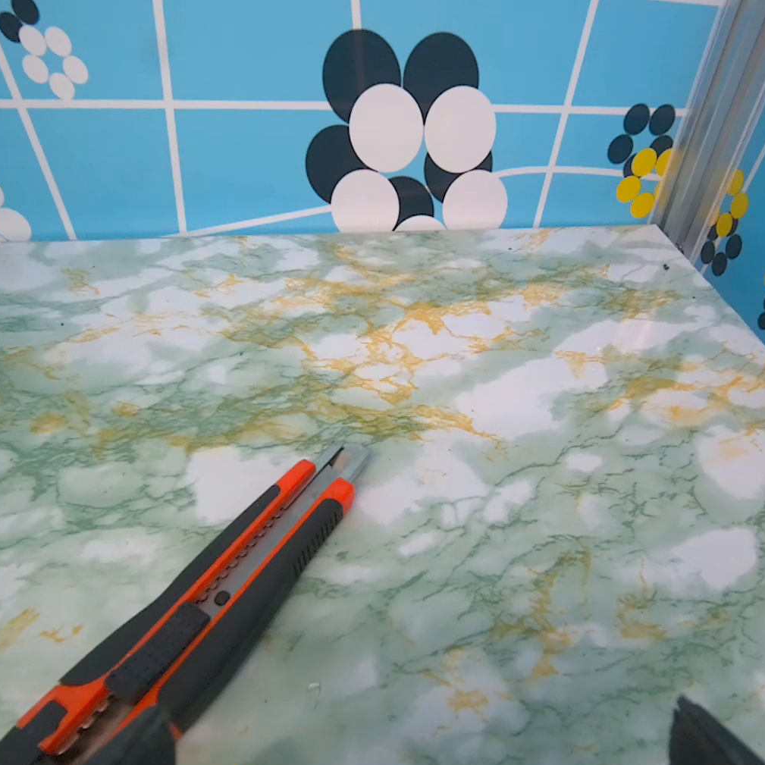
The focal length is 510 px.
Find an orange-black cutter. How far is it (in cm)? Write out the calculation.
Pixel: (164, 664)
Edges: (142, 611), (217, 693)
Size in pixels = √((217 - 142)² + (693 - 611)²) = 111 px
True size ≈ 3.7 cm
Distance from the camera = focal length × true size / size in pixels = 510 × 3.7 / 111 = 17.0 cm
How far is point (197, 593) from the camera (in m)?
0.18
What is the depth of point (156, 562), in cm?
20.0
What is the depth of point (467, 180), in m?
0.41
